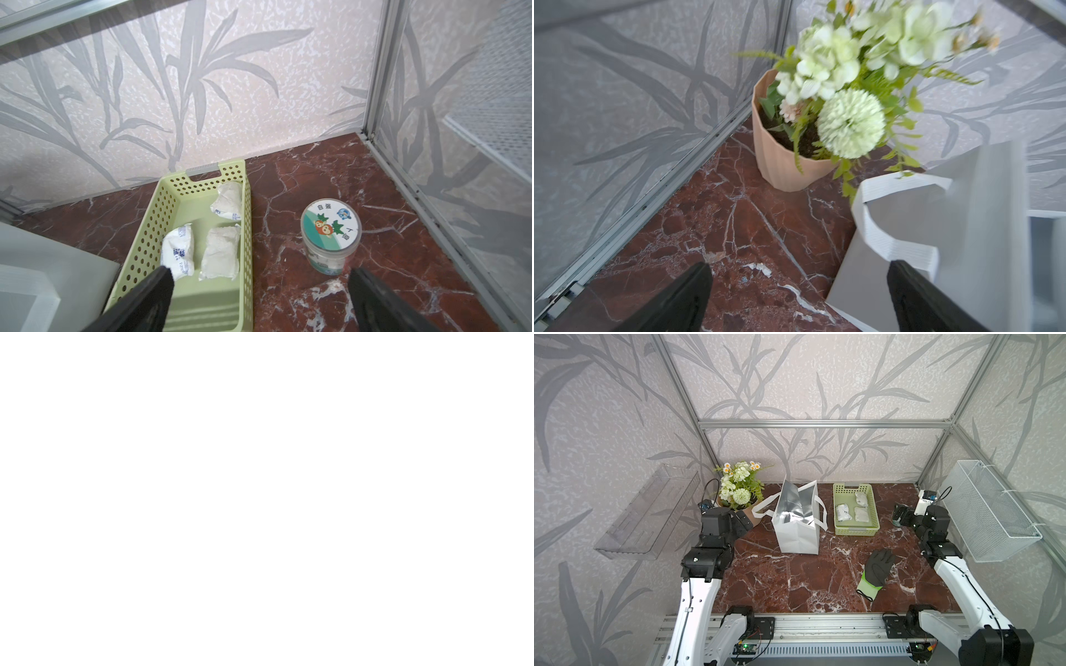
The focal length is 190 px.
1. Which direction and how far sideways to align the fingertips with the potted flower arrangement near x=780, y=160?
Left 2.7 centimetres.
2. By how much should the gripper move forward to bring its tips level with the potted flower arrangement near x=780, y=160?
Approx. 20.0 centimetres.
